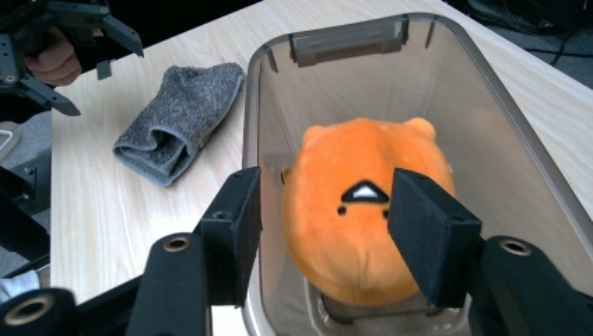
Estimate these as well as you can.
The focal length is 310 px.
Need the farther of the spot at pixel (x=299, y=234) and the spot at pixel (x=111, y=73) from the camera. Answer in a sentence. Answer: Of the two, the spot at pixel (x=299, y=234) and the spot at pixel (x=111, y=73), the farther is the spot at pixel (x=111, y=73).
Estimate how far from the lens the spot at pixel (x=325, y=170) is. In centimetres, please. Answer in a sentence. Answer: The distance from the camera to the spot at pixel (x=325, y=170) comes out to 20.1 cm.
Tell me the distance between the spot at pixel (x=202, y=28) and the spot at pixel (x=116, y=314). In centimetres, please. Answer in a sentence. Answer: As the crow flies, the spot at pixel (x=202, y=28) to the spot at pixel (x=116, y=314) is 54.2 cm.
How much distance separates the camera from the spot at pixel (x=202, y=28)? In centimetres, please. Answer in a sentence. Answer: The distance between the lens and the spot at pixel (x=202, y=28) is 51.7 cm.
